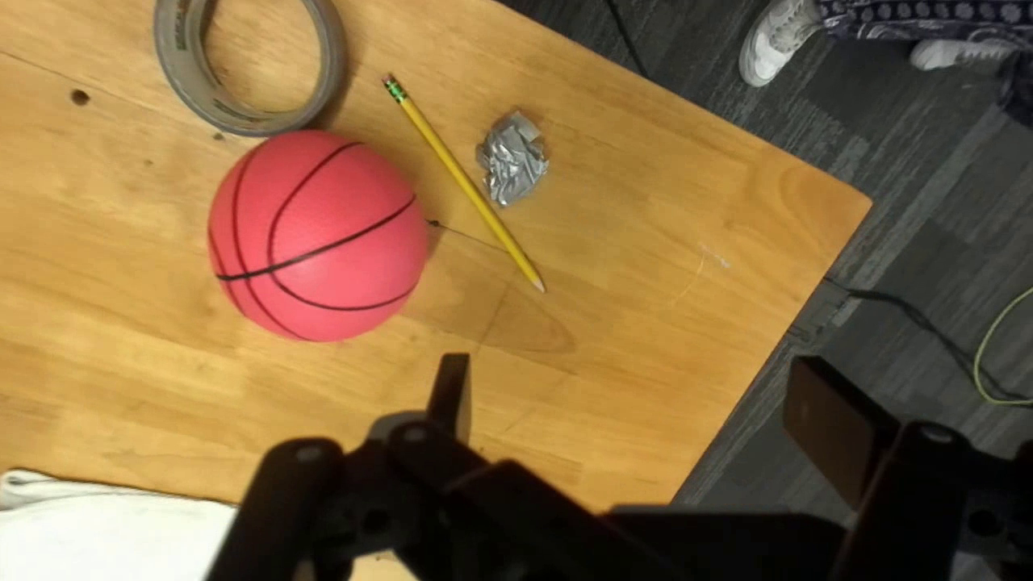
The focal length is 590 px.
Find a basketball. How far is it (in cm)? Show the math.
Pixel: (317, 227)
Opposite edges: (213, 203), (420, 272)
Size in pixels = √((420 - 213)² + (272 - 203)²) = 218 px
True size ≈ 11.2 cm
Depth = focal length · true size / size in pixels = 590 · 11.2 / 218 = 30.3 cm
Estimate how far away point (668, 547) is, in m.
0.09
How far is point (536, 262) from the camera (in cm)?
43.7
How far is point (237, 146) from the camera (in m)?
0.38
